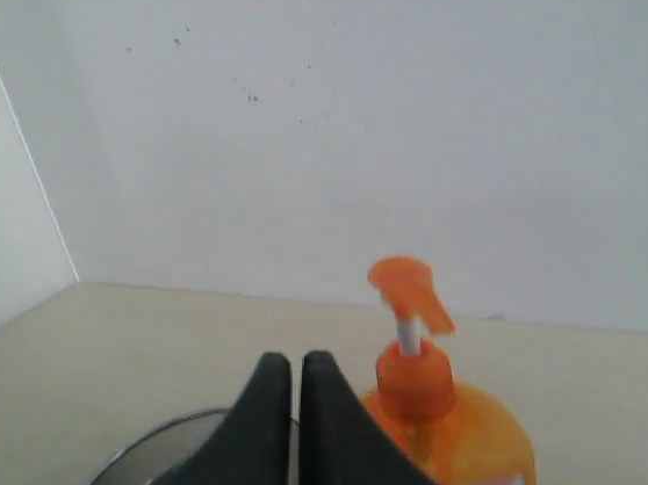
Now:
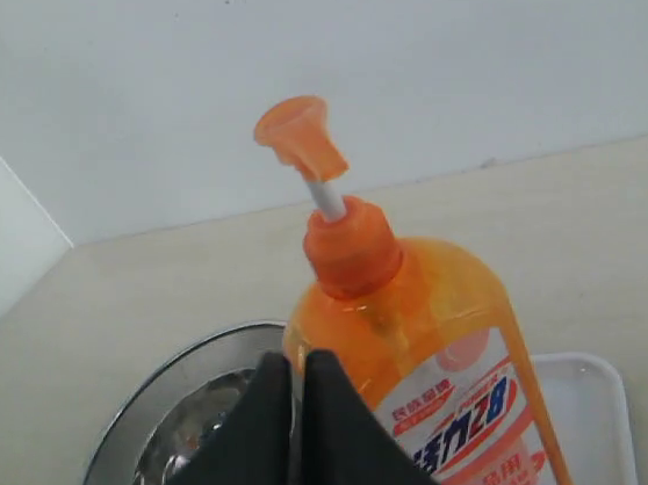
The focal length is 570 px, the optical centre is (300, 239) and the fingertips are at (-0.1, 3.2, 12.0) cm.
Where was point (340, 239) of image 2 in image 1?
[410, 372]
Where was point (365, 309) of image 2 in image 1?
[414, 435]
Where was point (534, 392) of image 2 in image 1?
out of view
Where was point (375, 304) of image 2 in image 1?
[423, 433]
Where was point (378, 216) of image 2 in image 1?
[446, 364]
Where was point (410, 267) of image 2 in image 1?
[460, 411]
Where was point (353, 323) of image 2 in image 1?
[402, 444]
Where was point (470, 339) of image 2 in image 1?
[498, 482]
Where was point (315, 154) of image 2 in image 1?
[426, 312]
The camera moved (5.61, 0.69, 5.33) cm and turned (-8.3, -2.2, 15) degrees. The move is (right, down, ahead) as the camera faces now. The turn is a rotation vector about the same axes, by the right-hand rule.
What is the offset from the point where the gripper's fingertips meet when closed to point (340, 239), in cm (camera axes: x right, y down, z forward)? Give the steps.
Same point in image 1: (410, 372)
Lens distortion: small
Without the rotation = (410, 372) rotated by (8.3, 2.2, -15) degrees = (450, 254)
Disparity in x = 450 − 340 = 110 px
Pixels from centre = 450 − 300 = 150 px
Depth = (focal length × move right − pixels from centre × move ahead) / disparity = (570 × 5.61 − 150 × 5.33) / 110 = (3197.7 − 799.5) / 110 = 2398.2 / 110 = 21.8 cm
Right of the camera = (x − centre x) × depth / focal length = (340 − 300) × 21.8 / 570 = 1.5 cm
Down from the camera = (y − centre y) × depth / focal length = (239 − 239) × 21.8 / 570 = 0.0 cm
From the fingertips = (right, down, depth) − fingertips = (1.5, 0.0, 21.8) − (-0.1, 3.2, 12.0) = (1.6, -3.2, 9.8) cm
Between the fingers? no
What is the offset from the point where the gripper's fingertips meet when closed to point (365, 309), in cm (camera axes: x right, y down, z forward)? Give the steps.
Same point in image 1: (414, 435)
Lens distortion: small
Without the rotation = (414, 435) rotated by (8.3, 2.2, -15) degrees = (468, 311)
Disparity in x = 468 − 365 = 103 px
Pixels from centre = 468 − 300 = 168 px
Depth = (focal length × move right − pixels from centre × move ahead) / disparity = (570 × 5.61 − 168 × 5.33) / 103 = (3197.7 − 895.44) / 103 = 2302.26 / 103 = 22.4 cm
Right of the camera = (x − centre x) × depth / focal length = (365 − 300) × 22.4 / 570 = 2.6 cm
Down from the camera = (y − centre y) × depth / focal length = (309 − 239) × 22.4 / 570 = 2.8 cm
From the fingertips = (right, down, depth) − fingertips = (2.6, 2.8, 22.4) − (-0.1, 3.2, 12.0) = (2.7, -0.4, 10.4) cm
Between the fingers? no
